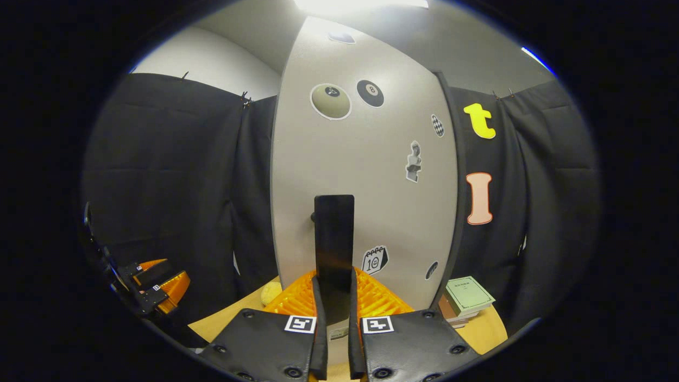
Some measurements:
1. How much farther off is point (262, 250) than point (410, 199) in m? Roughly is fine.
0.51 m
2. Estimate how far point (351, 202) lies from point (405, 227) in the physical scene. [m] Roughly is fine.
0.12 m
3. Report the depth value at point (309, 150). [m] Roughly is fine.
0.14 m
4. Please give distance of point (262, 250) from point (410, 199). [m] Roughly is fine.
0.75 m
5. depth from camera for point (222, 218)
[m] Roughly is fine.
0.69 m
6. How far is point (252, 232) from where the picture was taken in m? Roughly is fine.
0.71 m
